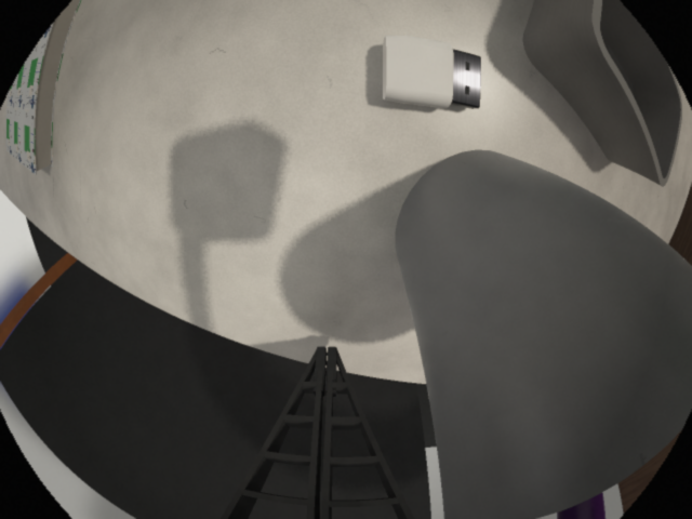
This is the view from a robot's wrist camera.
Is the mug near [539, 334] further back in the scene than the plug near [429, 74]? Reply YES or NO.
NO.
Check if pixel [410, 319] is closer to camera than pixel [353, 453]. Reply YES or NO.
YES.
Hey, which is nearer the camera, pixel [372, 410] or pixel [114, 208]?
Pixel [114, 208].
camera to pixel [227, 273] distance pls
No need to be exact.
Approx. 107 mm.
